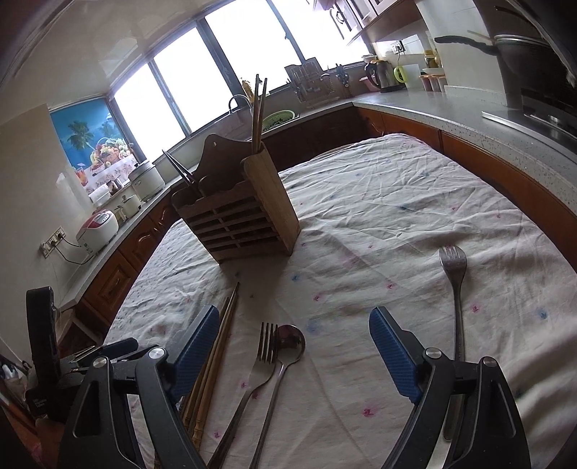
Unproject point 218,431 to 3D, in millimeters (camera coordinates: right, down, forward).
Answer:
(-68, 167, 142)

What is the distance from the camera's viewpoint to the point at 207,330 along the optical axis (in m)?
0.098

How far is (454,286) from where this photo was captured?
0.156 meters

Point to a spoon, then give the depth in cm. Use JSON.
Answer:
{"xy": [285, 350], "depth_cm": 18.5}

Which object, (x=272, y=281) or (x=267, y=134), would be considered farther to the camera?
(x=267, y=134)

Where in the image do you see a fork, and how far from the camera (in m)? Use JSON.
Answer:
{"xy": [259, 364], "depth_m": 0.188}

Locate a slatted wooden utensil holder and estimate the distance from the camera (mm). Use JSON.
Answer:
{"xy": [238, 215], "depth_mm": 278}

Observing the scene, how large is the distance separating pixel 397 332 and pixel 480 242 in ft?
0.590

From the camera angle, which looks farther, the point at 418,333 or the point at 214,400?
the point at 214,400

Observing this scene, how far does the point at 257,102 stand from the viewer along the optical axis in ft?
0.754

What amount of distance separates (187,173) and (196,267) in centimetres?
17.0

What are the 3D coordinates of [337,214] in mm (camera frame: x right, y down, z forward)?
(66, -50, 325)

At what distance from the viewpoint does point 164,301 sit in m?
0.341

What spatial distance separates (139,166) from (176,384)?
1965mm

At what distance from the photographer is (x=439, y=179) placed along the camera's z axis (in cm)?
28.1

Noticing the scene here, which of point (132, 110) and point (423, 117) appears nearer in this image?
point (423, 117)

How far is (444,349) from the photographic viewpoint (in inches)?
5.06

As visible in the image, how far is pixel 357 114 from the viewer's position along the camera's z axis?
113.2 centimetres

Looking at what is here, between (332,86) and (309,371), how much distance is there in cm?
178.3

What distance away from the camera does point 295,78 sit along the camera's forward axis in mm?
1323
